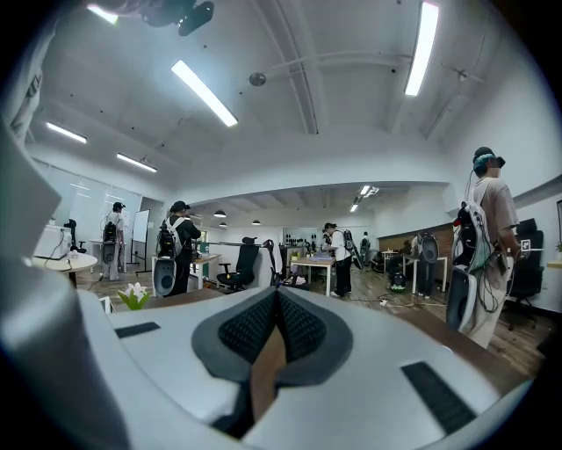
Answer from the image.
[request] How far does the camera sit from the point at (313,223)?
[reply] Estimated at 17.5 feet.
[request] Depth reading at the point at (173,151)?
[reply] Estimated at 10.6 feet.
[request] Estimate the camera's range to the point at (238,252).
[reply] The depth is 8.5 feet.
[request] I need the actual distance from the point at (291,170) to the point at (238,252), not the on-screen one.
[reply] About 6.6 feet.
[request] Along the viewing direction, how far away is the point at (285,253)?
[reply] Approximately 7.9 feet.
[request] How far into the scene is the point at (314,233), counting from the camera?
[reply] Close to 17.1 feet.
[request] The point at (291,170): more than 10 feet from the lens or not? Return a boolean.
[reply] false
